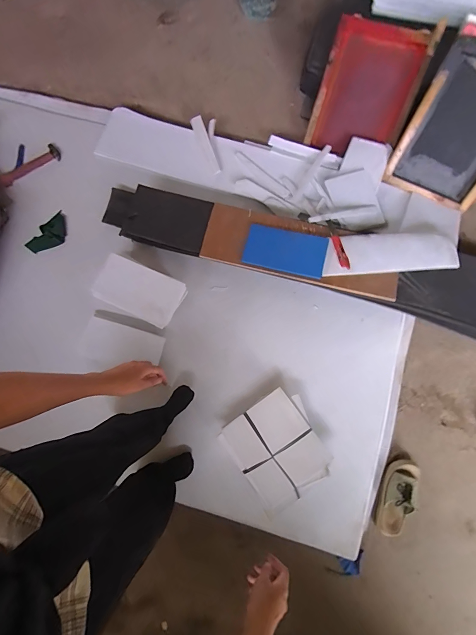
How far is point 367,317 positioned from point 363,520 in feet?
2.207

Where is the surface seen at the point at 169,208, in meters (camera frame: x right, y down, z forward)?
(-0.258, -0.413, 1.199)

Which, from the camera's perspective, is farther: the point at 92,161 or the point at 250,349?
the point at 92,161

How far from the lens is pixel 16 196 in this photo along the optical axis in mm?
1309

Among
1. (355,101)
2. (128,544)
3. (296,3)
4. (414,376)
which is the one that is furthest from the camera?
(296,3)

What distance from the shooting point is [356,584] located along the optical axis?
115.0 cm

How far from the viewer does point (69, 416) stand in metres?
1.002

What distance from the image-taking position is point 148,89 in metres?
1.536

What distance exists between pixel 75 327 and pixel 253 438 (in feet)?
2.487

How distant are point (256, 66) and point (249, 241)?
38.49 inches

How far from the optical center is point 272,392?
105.6cm

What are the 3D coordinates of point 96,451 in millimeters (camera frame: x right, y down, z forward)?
(-294, 278, 657)

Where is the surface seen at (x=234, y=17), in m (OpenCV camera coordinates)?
(-0.017, -1.451, 1.528)

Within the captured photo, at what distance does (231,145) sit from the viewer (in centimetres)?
132.1

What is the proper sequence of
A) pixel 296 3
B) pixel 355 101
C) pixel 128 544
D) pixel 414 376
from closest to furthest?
pixel 128 544 < pixel 414 376 < pixel 355 101 < pixel 296 3

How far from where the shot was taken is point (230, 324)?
1.217 m

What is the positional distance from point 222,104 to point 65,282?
1075 mm

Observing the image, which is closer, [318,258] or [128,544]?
[128,544]

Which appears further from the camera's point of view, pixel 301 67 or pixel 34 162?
pixel 301 67

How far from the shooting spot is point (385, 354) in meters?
1.121

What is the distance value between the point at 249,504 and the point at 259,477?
0.090 meters

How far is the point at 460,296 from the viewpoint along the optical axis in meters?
1.123

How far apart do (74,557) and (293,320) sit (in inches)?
37.61
